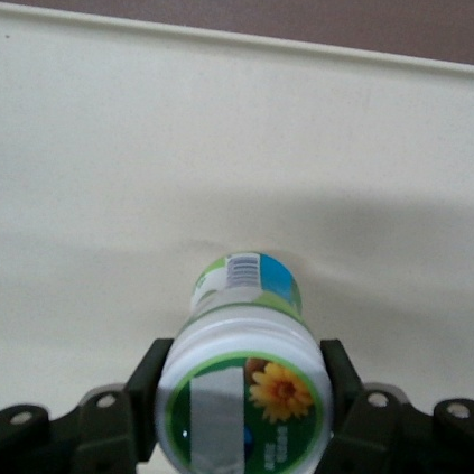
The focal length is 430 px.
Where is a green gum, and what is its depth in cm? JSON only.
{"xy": [247, 386], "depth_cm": 12.3}
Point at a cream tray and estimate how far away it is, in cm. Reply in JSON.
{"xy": [418, 160], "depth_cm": 22.1}
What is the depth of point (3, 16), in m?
0.21
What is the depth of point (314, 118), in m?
0.22
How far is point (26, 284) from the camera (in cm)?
23.3
